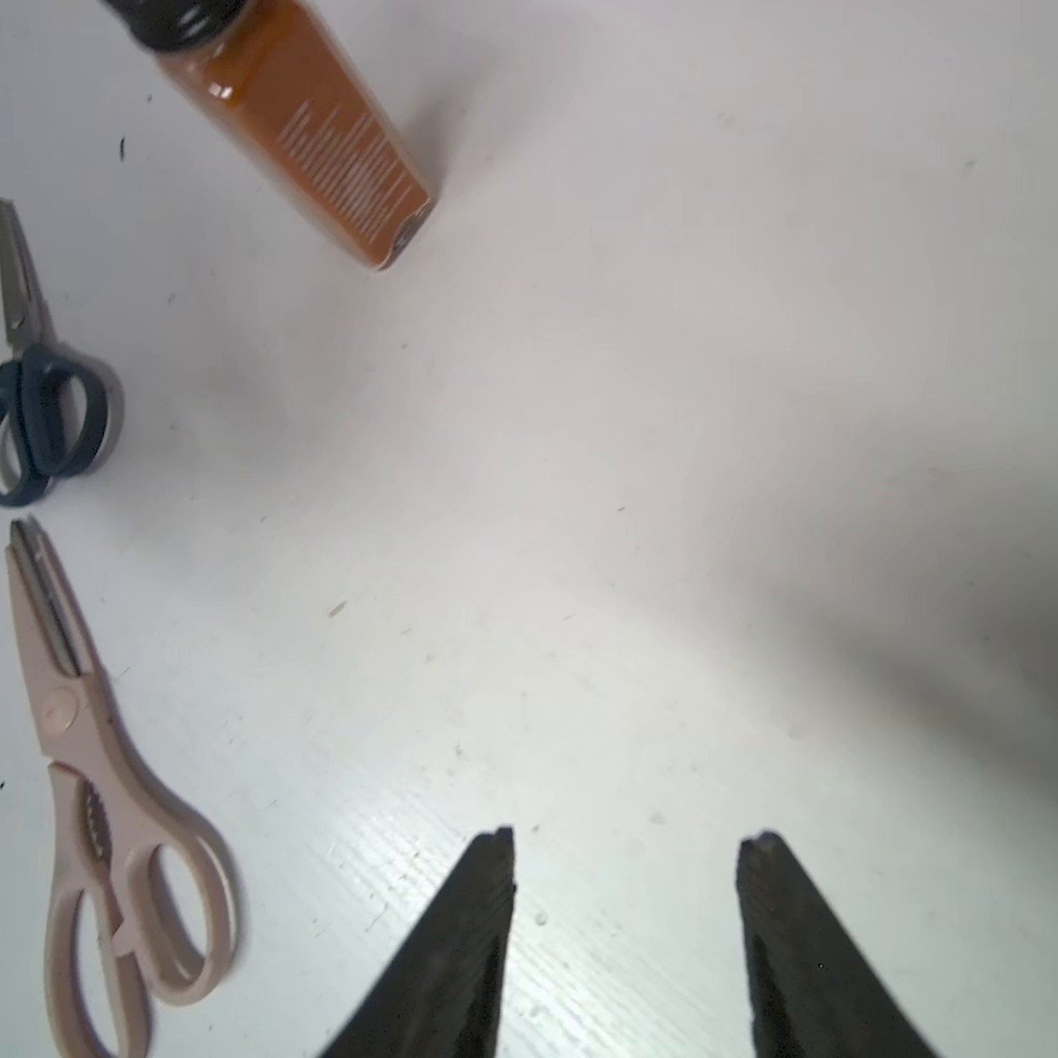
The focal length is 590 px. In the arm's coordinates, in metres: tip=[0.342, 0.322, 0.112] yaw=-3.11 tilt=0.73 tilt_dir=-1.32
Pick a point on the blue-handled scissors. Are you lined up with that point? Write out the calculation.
Blue-handled scissors: pixel (20, 409)
Where the gripper would land, going straight down: (676, 777)
Gap right in the picture ≈ -0.286 m
Gap up in the picture ≈ 0.132 m
Picture right, in the arm's axes = (cos(yaw), sin(yaw)) = (cos(-3.11), sin(-3.11)) = (-1.000, -0.032)
Picture up, in the arm's axes = (-sin(yaw), cos(yaw)) = (0.032, -1.000)
Move = gap right · picture right + gap up · picture up = -0.286 · (-1.000, -0.032) + 0.132 · (0.032, -1.000) = (0.290, -0.123) m
Goal = tip + move = (0.342, 0.322) + (0.290, -0.123) = (0.632, 0.199) m
Distance to move = √(0.290² + (-0.123)²) = 0.315 m
Lined up (within 0.02 m)? 0.315 ≥ 0.02, so no
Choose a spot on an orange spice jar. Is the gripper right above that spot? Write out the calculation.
Orange spice jar: pixel (256, 60)
Where the gripper would land, going straight down: (676, 777)
Gap right in the picture ≈ -0.109 m
Gap up in the picture ≈ 0.185 m
Picture right, in the arm's axes = (cos(yaw), sin(yaw)) = (cos(-3.11), sin(-3.11)) = (-1.000, -0.032)
Picture up, in the arm's axes = (-sin(yaw), cos(yaw)) = (0.032, -1.000)
Move = gap right · picture right + gap up · picture up = -0.109 · (-1.000, -0.032) + 0.185 · (0.032, -1.000) = (0.115, -0.182) m
Goal = tip + move = (0.342, 0.322) + (0.115, -0.182) = (0.457, 0.140) m
Distance to move = √(0.115² + (-0.182)²) = 0.215 m
Lined up (within 0.02 m)? 0.215 ≥ 0.02, so no
